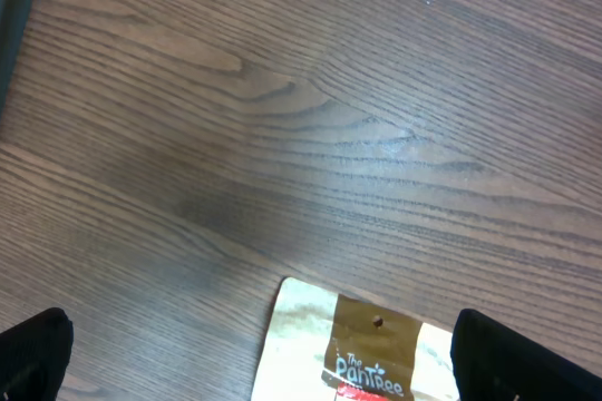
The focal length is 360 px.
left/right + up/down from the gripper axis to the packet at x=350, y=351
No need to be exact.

right 7 cm, down 16 cm

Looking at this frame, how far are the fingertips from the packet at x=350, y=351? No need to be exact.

22 cm

